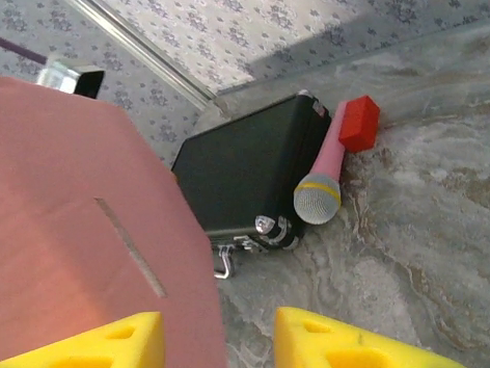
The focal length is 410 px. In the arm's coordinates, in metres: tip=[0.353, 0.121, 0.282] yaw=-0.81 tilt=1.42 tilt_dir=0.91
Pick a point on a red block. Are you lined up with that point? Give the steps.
Red block: pixel (357, 133)
Spot straight below the gripper: below the image
Gap right in the image ≈ 0.003 m
Gap up in the image ≈ 0.341 m
Image right, in the arm's axes = (cos(yaw), sin(yaw)) = (cos(-0.81), sin(-0.81)) = (0.689, -0.724)
Image up, in the arm's axes = (-sin(yaw), cos(yaw)) = (0.724, 0.689)
Move = gap right × image right + gap up × image up = 0.003 × (0.689, -0.724) + 0.341 × (0.724, 0.689) = (0.249, 0.233) m
New position = tip + move = (0.353, 0.121) + (0.249, 0.233) = (0.602, 0.354) m
Length of the move = √(0.249² + 0.233²) = 0.341 m
Lined up (within 0.02 m)? 0.341 ≥ 0.02, so no
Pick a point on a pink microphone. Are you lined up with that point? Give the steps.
Pink microphone: pixel (319, 190)
Spot straight below the gripper: below the image
Gap right in the image ≈ -0.059 m
Gap up in the image ≈ 0.282 m
Image right, in the arm's axes = (cos(yaw), sin(yaw)) = (cos(-0.81), sin(-0.81)) = (0.689, -0.724)
Image up, in the arm's axes = (-sin(yaw), cos(yaw)) = (0.724, 0.689)
Move = gap right × image right + gap up × image up = -0.059 × (0.689, -0.724) + 0.282 × (0.724, 0.689) = (0.164, 0.237) m
New position = tip + move = (0.353, 0.121) + (0.164, 0.237) = (0.517, 0.358) m
Length of the move = √(0.164² + 0.237²) = 0.288 m
Lined up (within 0.02 m)? 0.288 ≥ 0.02, so no
